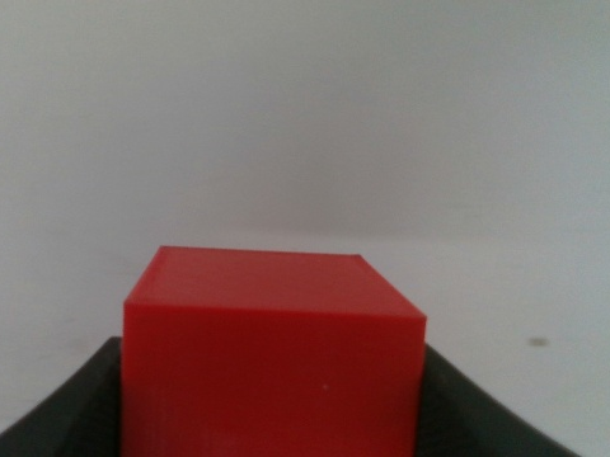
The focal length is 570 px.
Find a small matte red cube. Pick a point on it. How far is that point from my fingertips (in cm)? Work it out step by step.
Where the fingertips would meet: pixel (261, 380), depth ~ 11.9 cm
Small matte red cube: pixel (272, 343), depth ~ 9.8 cm
Ahead = object depth - fingertip depth = 9.8 - 11.9 = -2.1 cm
Right of the fingertips ~ 0.1 cm
Down from the fingertips ~ -1.2 cm
Straight-line distance = sqrt(ahead**2 + right**2 + down**2) = sqrt((-2.1)**2 + 0.1**2 + (-1.2)**2) = 2.4 cm
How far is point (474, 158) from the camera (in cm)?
19.4
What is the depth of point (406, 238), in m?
0.20
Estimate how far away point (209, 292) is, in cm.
10.8
